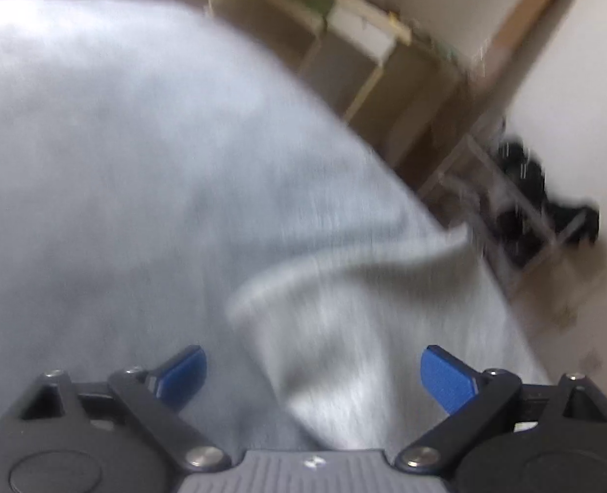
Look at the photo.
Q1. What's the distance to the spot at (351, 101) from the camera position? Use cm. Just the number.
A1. 118.3

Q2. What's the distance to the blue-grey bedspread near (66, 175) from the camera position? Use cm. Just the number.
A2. 24.2

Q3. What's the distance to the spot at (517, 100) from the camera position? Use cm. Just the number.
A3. 113.0

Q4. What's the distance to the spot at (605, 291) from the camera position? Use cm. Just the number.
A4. 98.8

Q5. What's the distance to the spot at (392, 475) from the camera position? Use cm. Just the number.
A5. 5.5

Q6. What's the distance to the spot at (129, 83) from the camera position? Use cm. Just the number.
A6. 37.0

